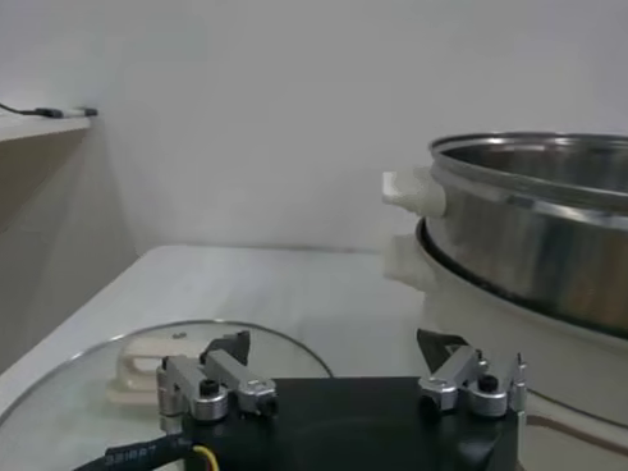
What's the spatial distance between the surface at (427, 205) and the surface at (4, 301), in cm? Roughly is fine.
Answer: 85 centimetres
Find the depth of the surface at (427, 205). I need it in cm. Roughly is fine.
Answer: 29 centimetres
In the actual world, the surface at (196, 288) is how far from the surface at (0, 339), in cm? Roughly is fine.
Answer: 55 centimetres
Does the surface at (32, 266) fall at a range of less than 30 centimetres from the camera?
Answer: nope
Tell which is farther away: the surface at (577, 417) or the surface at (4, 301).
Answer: the surface at (4, 301)
